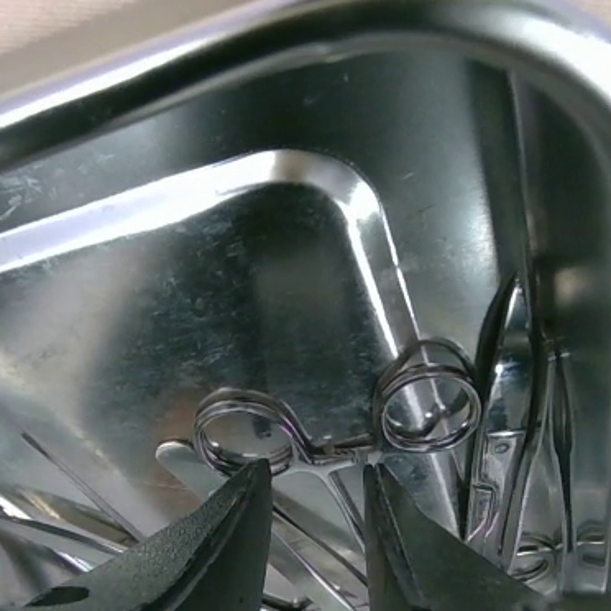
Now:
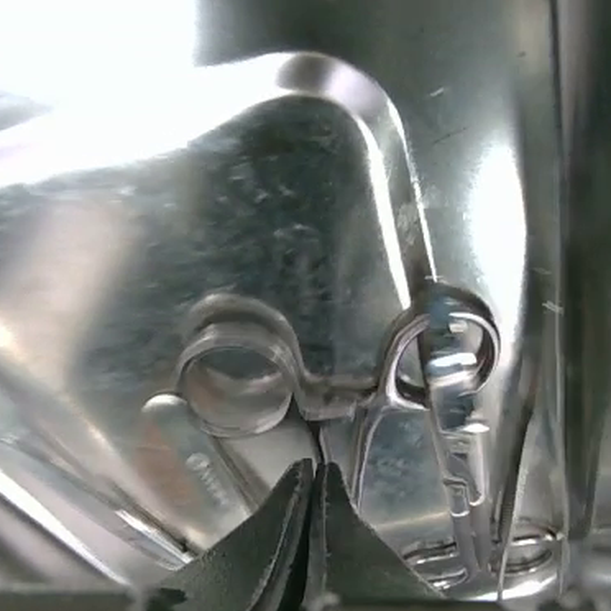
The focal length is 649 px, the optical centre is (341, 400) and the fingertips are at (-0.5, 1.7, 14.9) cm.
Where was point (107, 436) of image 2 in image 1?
[125, 477]
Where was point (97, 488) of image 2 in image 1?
[123, 521]
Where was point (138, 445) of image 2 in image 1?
[153, 485]
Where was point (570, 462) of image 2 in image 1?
[560, 488]
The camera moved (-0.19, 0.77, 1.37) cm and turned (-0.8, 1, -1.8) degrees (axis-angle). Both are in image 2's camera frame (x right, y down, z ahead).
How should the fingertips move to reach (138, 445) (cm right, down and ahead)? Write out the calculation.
In image 1: (153, 485)
Lens distortion: small
With the camera's turn undone = (153, 485) rotated by (0.8, -1, 1.8) degrees = (139, 470)
Shift in y = 470 - 445 = 25 px
Pixels from centre = 470 - 400 = 70 px
Depth = (focal length × move down - pixels from centre × move ahead) / shift = (649 × 0.77 - 70 × 1.37) / 25 = (499.73 - 95.9) / 25 = 403.83 / 25 = 16.2 cm
Right of the camera = (x - centre x) × depth / focal length = (138 - 341) × 16.2 / 649 = -5.1 cm
Down from the camera = (y - centre y) × depth / focal length = (445 - 400) × 16.2 / 649 = 1.1 cm
From the fingertips = (right, down, depth) - fingertips = (-5.1, 1.1, 16.2) - (-0.5, 1.7, 14.9) = (-4.6, -0.6, 1.3) cm
Would the fingertips close on that exact spot? maybe
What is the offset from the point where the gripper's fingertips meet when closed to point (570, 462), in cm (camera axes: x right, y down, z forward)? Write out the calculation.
In image 1: (560, 488)
Lens distortion: small
With the camera's turn undone = (560, 488) rotated by (0.8, -1, 1.8) degrees = (544, 485)
Shift in x = 544 - 570 = -26 px
Pixels from centre = 544 - 341 = 203 px
Depth = (focal length × move right - pixels from centre × move ahead) / shift = (649 × (-0.19) - 203 × 1.37) / (-26) = (-123.31 - 278.11) / (-26) = -401.42 / (-26) = 15.4 cm
Right of the camera = (x - centre x) × depth / focal length = (570 - 341) × 15.4 / 649 = 5.4 cm
Down from the camera = (y - centre y) × depth / focal length = (462 - 400) × 15.4 / 649 = 1.5 cm
From the fingertips = (right, down, depth) - fingertips = (5.4, 1.5, 15.4) - (-0.5, 1.7, 14.9) = (5.9, -0.2, 0.5) cm
Would the fingertips close on that exact spot? no
